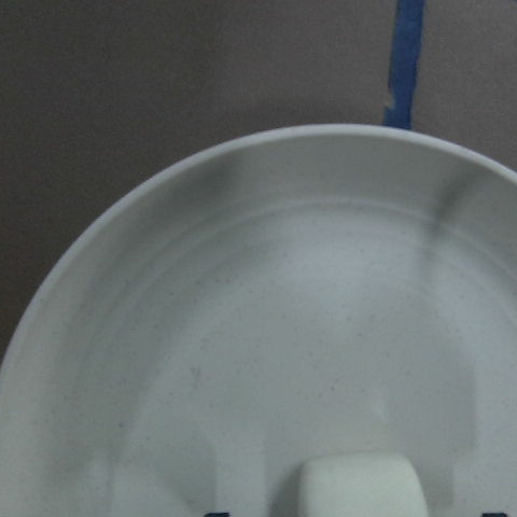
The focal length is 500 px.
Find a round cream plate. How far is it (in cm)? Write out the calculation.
Position in the image: (297, 270)
Opposite edges: (322, 125), (322, 456)
Size in pixels = 456 - 125 = 331 px
Actual size: about 10.9 cm
Depth = focal length * actual size / size in pixels = 500 * 10.9 / 331 = 16.5 cm
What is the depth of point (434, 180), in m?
0.16
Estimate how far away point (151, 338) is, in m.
0.17
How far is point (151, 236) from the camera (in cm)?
15.8
